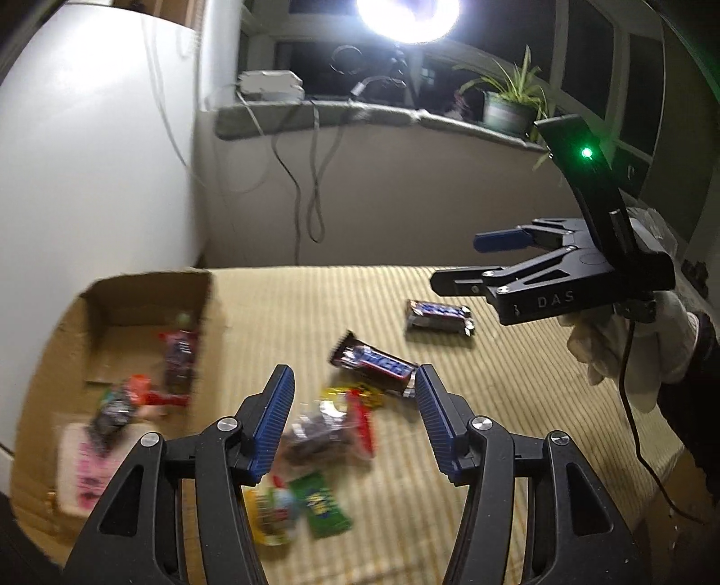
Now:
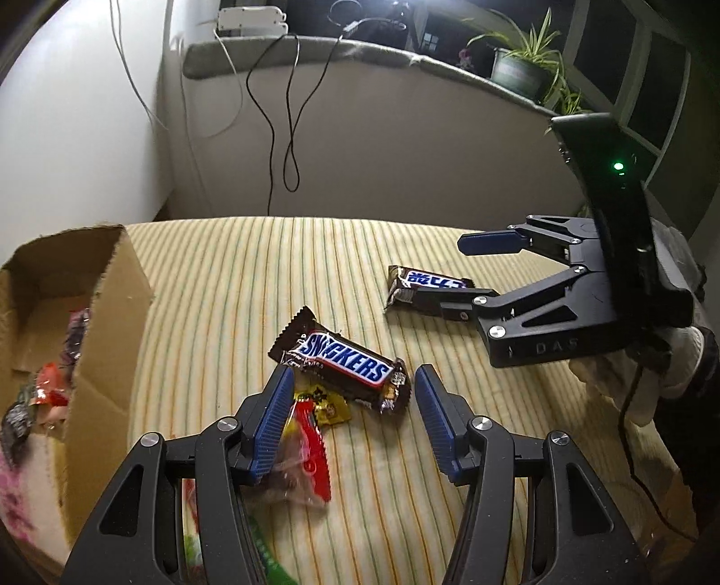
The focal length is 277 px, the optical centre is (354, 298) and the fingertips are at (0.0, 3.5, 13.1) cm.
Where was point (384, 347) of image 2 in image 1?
[405, 356]
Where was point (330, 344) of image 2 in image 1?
[369, 353]
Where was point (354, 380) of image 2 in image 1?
[387, 375]
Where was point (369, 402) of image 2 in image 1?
[397, 391]
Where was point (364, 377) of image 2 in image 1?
[394, 373]
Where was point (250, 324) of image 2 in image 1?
[308, 344]
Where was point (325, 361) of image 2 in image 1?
[367, 363]
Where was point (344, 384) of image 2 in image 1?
[379, 379]
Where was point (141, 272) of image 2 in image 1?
[222, 307]
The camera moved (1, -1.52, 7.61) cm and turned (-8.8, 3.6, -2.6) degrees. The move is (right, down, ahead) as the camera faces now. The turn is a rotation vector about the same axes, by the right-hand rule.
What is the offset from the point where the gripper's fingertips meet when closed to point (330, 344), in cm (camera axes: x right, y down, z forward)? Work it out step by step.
In image 1: (369, 353)
Lens distortion: small
With the camera's turn undone = (369, 353) rotated by (8.8, -3.6, 2.6) degrees = (350, 310)
Shift in y = 310 − 344 = -34 px
Pixels from centre = 310 − 298 = 12 px
Depth = (focal length × move down − pixels from centre × move ahead) ÷ shift = (277 × (-1.52) − 12 × 7.61) ÷ (-34) = (-421.04 − 91.32) ÷ (-34) = -512.36 ÷ (-34) = 15.1 cm
Right of the camera = (x − centre x) × depth ÷ focal length = (330 − 354) × 15.1 ÷ 277 = -1.3 cm
Down from the camera = (y − centre y) × depth ÷ focal length = (344 − 298) × 15.1 ÷ 277 = 2.5 cm
From the fingertips = (right, down, depth) − fingertips = (-1.3, 2.5, 15.1) − (0.0, 3.5, 13.1) = (-1.3, -1.0, 2.0) cm
Would the fingertips close on that exact spot? no
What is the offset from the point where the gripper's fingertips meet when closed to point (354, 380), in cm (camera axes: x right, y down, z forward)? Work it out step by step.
In image 1: (387, 375)
Lens distortion: small
With the camera's turn undone = (387, 375) rotated by (8.8, -3.6, 2.6) degrees = (366, 331)
Shift in y = 331 − 380 = -49 px
Pixels from centre = 331 − 298 = 33 px
Depth = (focal length × move down − pixels from centre × move ahead) ÷ shift = (277 × (-1.52) − 33 × 7.61) ÷ (-49) = (-421.04 − 251.13) ÷ (-49) = -672.17 ÷ (-49) = 13.7 cm
Right of the camera = (x − centre x) × depth ÷ focal length = (354 − 354) × 13.7 ÷ 277 = 0.0 cm
Down from the camera = (y − centre y) × depth ÷ focal length = (380 − 298) × 13.7 ÷ 277 = 4.1 cm
From the fingertips = (right, down, depth) − fingertips = (0.0, 4.1, 13.7) − (0.0, 3.5, 13.1) = (0.0, 0.6, 0.6) cm
Would the fingertips close on that exact spot? yes
